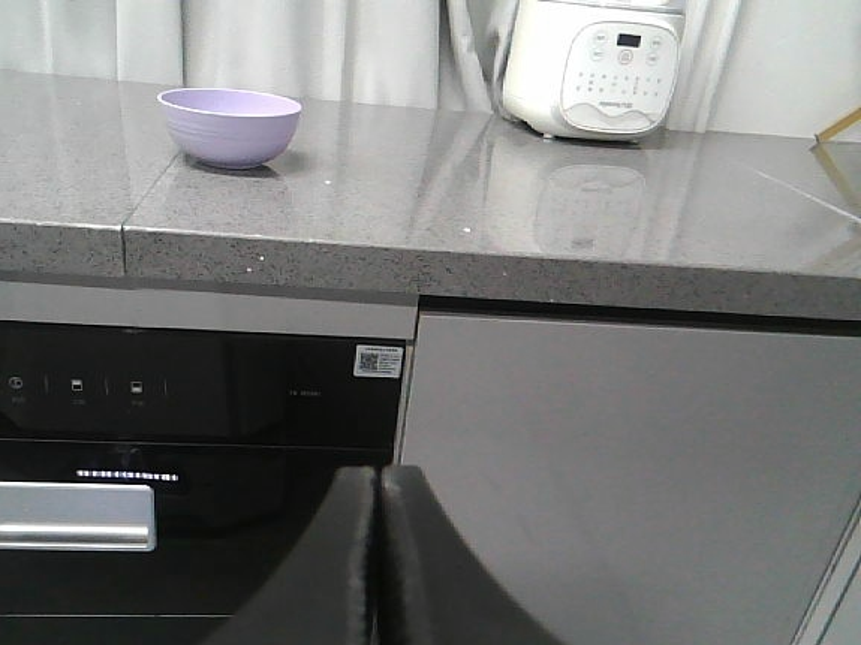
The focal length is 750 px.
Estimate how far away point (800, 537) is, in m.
0.751
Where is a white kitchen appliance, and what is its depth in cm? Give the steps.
Position in the image: (593, 63)
Opposite edges: (506, 70), (677, 70)
Size in pixels = 677 − 506 = 171 px
Real size ≈ 22.7 cm
Distance = focal length × real size / size in pixels = 750 × 22.7 / 171 = 99.6 cm
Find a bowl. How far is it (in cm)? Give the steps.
Position in the image: (229, 127)
Opposite edges: (168, 128), (295, 128)
Size in pixels = 295 − 168 = 127 px
Real size ≈ 11.6 cm
Distance = focal length × real size / size in pixels = 750 × 11.6 / 127 = 68.5 cm
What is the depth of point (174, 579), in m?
0.726
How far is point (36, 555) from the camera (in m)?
0.701
